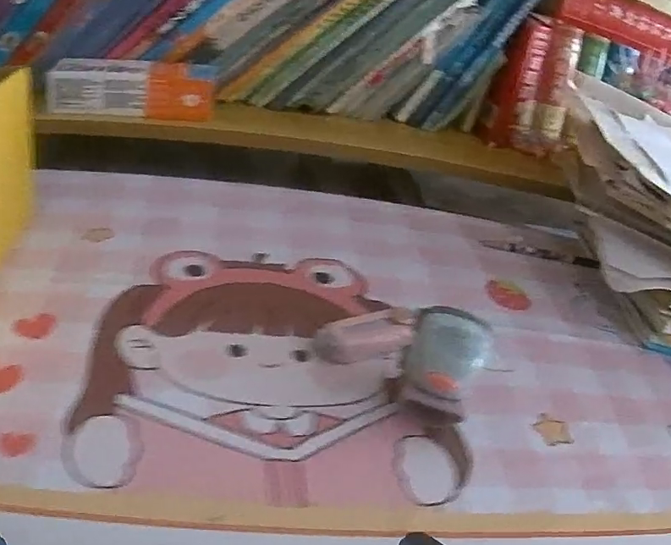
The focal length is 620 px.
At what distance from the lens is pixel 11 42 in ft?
1.70

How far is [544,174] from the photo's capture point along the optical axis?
611 mm

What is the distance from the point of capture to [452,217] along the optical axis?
56.4 cm

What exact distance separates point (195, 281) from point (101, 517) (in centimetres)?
18.9

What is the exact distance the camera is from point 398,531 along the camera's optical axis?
10.74 inches

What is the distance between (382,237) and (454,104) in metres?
0.21

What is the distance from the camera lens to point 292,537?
257 millimetres

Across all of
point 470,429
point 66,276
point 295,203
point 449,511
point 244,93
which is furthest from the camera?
point 244,93

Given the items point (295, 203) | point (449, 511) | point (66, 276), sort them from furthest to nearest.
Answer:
point (295, 203) → point (66, 276) → point (449, 511)

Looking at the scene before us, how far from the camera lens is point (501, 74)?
613 mm

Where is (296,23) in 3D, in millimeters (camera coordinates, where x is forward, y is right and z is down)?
(559, -26, -233)

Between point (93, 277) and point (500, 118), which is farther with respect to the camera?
point (500, 118)

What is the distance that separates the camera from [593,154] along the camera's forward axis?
484mm

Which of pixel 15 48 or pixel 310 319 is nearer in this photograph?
pixel 310 319

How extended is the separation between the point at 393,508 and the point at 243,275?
0.639 ft

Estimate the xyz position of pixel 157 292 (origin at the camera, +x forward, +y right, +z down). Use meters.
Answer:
(0.385, -0.111, 0.011)

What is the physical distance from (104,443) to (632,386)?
354 mm

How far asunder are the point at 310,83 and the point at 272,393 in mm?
356

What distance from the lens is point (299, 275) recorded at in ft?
1.42

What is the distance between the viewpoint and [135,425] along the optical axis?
29.0cm

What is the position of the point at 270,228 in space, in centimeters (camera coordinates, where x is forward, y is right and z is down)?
(48.0, -4.9, -3.3)

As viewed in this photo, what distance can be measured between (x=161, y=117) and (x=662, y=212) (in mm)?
416

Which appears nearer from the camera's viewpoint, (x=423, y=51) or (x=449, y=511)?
(x=449, y=511)
